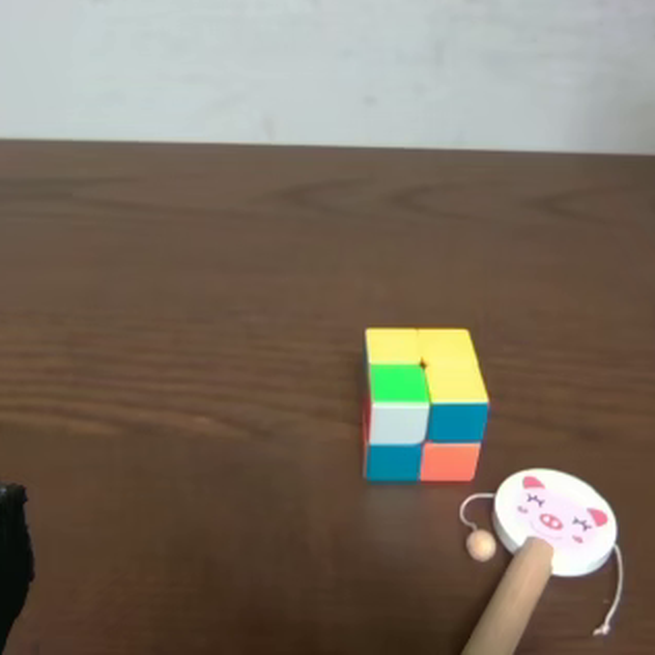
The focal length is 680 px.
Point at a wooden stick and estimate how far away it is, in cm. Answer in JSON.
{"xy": [510, 606], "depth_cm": 24.5}
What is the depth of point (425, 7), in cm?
55.0
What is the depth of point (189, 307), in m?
0.410
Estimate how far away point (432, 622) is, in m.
0.252
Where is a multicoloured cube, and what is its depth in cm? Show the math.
Location: (428, 403)
Endpoints: (425, 330), (425, 479)
Apparent size = 479 - 330 = 149 px
True size ≈ 6.7 cm
Distance from the camera = focal length · true size / apparent size = 680 · 6.7 / 149 = 30.6 cm
